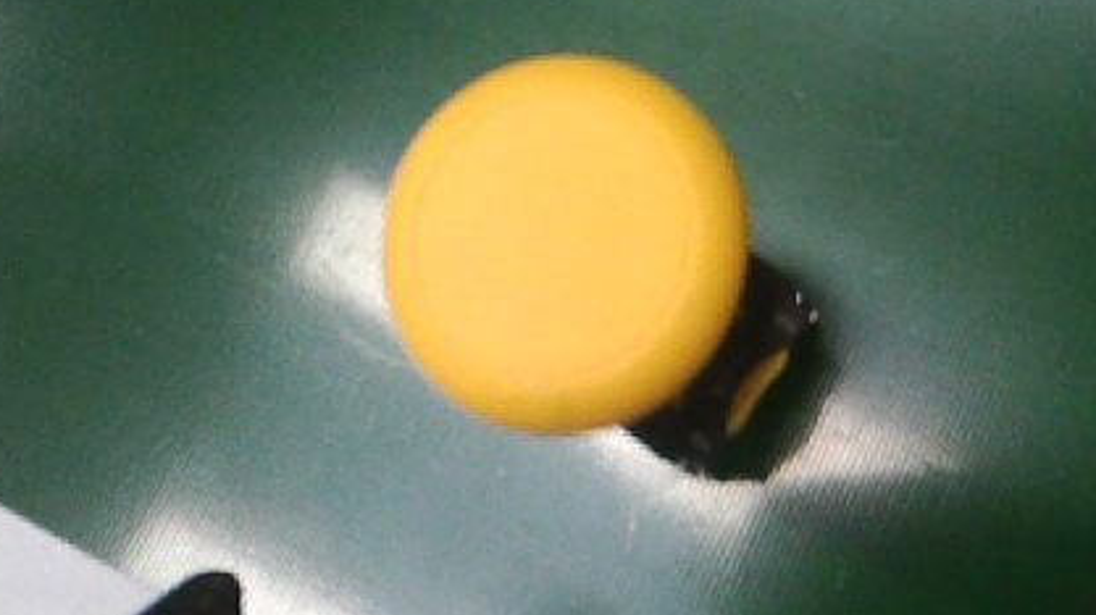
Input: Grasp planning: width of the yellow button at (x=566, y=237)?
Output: 0.035 metres
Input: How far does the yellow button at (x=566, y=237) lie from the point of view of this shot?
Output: 0.120 metres
